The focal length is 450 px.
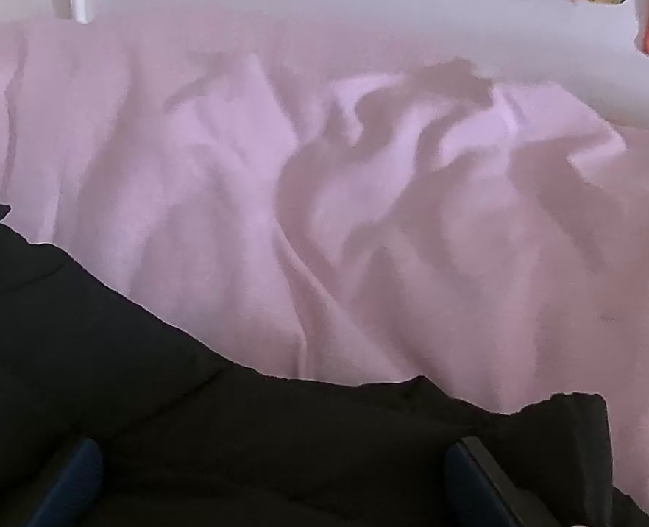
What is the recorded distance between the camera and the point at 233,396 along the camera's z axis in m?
0.12

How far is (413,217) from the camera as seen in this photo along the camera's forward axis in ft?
0.65

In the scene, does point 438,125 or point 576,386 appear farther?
point 438,125

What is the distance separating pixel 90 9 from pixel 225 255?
1.350 ft

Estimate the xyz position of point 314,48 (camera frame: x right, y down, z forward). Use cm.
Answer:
(-0.4, -14.9, 28.9)

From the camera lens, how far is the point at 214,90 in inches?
9.18

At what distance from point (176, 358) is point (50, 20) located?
1.203 feet

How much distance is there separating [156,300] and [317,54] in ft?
0.66

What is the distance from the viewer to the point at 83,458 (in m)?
0.09

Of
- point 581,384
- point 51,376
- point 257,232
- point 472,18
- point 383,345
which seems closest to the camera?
point 51,376

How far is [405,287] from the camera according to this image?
17.1 centimetres

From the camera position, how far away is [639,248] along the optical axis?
0.17 metres

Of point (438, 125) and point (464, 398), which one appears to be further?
point (438, 125)

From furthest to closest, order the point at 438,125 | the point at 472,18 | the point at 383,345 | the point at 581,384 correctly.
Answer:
the point at 472,18
the point at 438,125
the point at 383,345
the point at 581,384

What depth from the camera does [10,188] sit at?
18.8 centimetres

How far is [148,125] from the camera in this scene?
212 mm

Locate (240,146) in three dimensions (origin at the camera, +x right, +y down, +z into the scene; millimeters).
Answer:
(-41, -59, 218)

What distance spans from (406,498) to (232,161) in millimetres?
167

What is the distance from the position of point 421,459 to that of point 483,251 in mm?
99

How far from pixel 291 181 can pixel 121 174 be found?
0.08m

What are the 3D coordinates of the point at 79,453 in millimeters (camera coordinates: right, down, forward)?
(-57, 44, 89)

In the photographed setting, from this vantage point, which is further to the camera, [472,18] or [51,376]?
[472,18]

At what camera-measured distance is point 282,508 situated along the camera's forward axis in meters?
0.10
